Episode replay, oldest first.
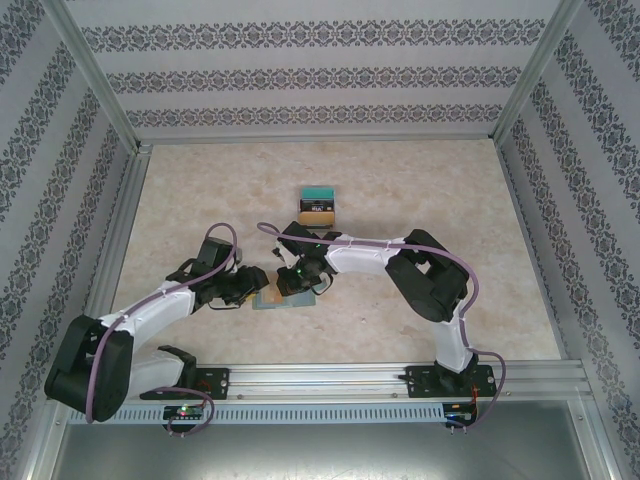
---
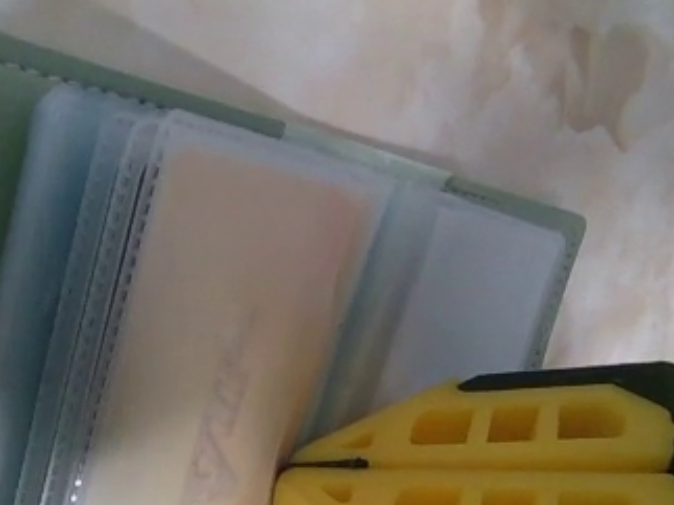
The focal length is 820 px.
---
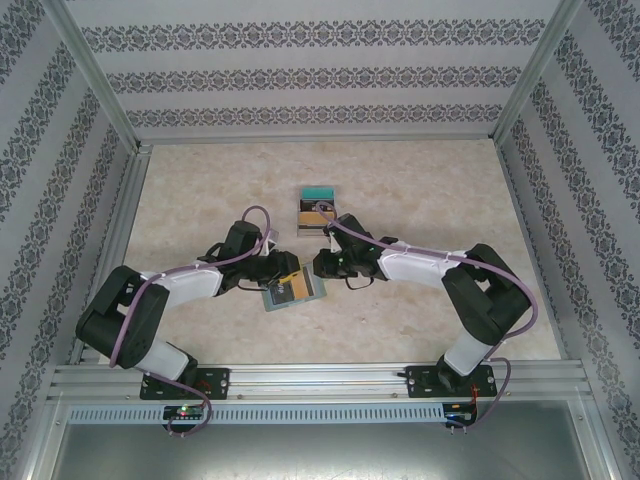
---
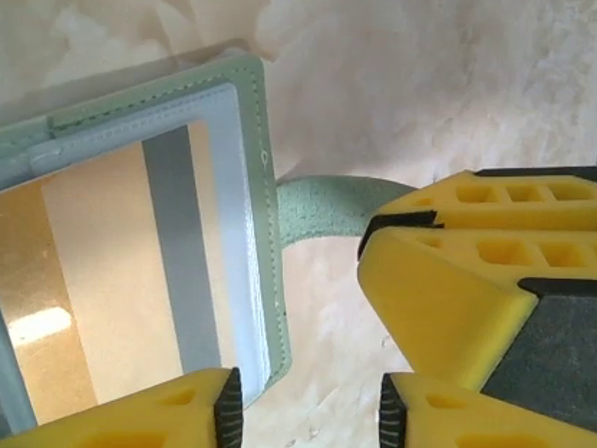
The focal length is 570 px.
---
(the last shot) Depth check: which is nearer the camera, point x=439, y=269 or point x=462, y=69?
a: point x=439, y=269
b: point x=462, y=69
a
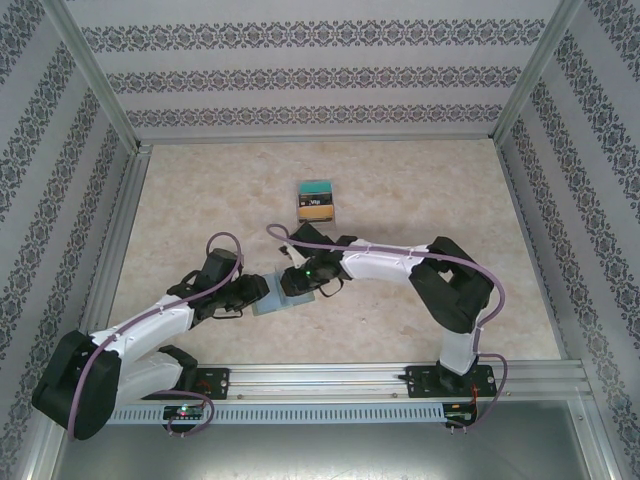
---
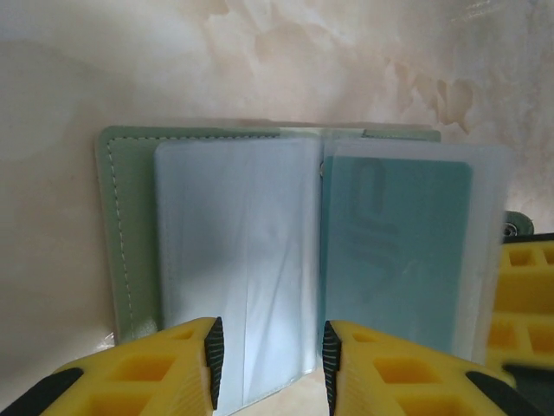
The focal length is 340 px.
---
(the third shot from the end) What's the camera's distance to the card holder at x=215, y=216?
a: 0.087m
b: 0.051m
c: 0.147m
c
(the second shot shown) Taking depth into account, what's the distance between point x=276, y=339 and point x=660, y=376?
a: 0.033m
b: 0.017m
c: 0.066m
c
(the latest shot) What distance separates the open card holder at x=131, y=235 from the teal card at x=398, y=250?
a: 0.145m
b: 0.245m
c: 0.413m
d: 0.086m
d
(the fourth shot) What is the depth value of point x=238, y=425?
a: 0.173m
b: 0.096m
b
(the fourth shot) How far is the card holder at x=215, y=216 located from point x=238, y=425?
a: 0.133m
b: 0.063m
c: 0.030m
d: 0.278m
b
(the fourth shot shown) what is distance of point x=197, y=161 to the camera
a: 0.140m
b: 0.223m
a
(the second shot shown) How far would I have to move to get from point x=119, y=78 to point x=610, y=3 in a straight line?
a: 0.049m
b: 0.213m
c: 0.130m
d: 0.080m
c
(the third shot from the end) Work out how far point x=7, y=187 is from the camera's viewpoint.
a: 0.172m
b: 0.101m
b
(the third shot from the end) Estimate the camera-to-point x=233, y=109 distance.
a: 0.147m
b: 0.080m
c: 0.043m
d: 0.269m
a
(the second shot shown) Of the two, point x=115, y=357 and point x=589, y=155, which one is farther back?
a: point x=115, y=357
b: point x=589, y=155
b
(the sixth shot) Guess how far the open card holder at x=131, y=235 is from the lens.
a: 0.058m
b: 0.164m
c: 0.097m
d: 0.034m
c
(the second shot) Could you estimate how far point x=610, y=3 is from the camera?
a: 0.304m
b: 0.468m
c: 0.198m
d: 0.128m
c
